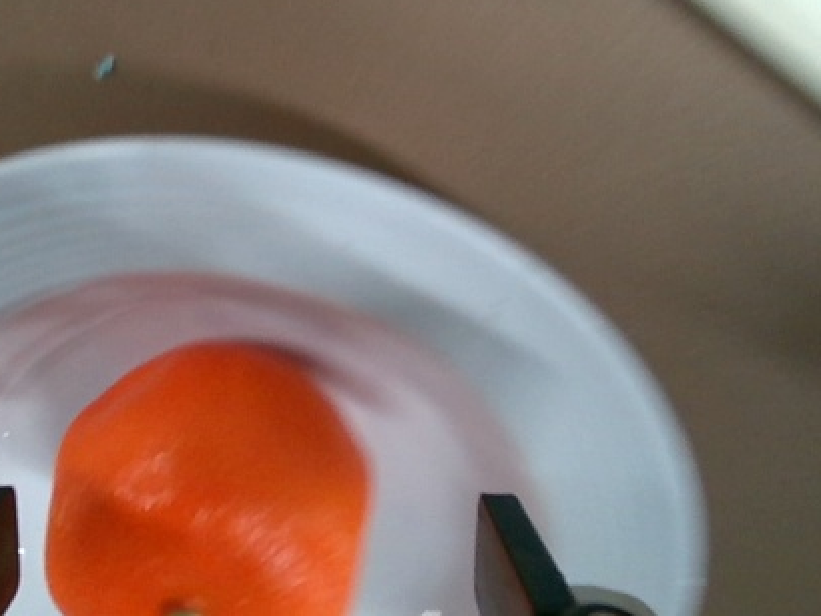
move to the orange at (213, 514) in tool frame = 1 cm to the left / 1 cm up / 2 cm back
